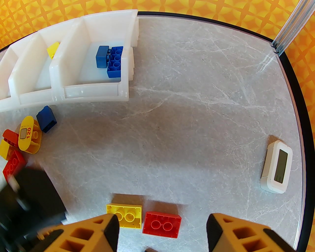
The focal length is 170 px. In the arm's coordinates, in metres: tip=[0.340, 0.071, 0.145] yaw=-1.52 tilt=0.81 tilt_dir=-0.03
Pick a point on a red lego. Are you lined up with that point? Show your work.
Red lego: at (162, 224)
Going straight down, the gripper lands at: (153, 201)
Error right in the image ≈ 0.010 m
Error up in the image ≈ -0.032 m
Image right, in the arm's axes = (cos(yaw), sin(yaw)) = (cos(-1.52), sin(-1.52)) = (0.051, -0.999)
Image up, in the arm's axes = (-sin(yaw), cos(yaw)) = (0.999, 0.051)
Move = error right · image right + error up · image up = 0.010 · (0.051, -0.999) + (-0.032) · (0.999, 0.051) = (-0.031, -0.012) m
Target = tip + move = (0.340, 0.071) + (-0.031, -0.012) = (0.309, 0.059) m
Length of the move = √((-0.031)² + (-0.012)²) = 0.033 m
Lined up (within 0.02 m)? 0.033 ≥ 0.02, so no
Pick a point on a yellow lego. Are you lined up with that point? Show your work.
Yellow lego: at (125, 216)
Going straight down, the gripper lands at: (153, 201)
Error right in the image ≈ -0.038 m
Error up in the image ≈ -0.020 m
Image right, in the arm's axes = (cos(yaw), sin(yaw)) = (cos(-1.52), sin(-1.52)) = (0.051, -0.999)
Image up, in the arm's axes = (-sin(yaw), cos(yaw)) = (0.999, 0.051)
Move = error right · image right + error up · image up = -0.038 · (0.051, -0.999) + (-0.020) · (0.999, 0.051) = (-0.022, 0.037) m
Target = tip + move = (0.340, 0.071) + (-0.022, 0.037) = (0.318, 0.108) m
Length of the move = √((-0.022)² + 0.037²) = 0.043 m
Lined up (within 0.02 m)? 0.043 ≥ 0.02, so no
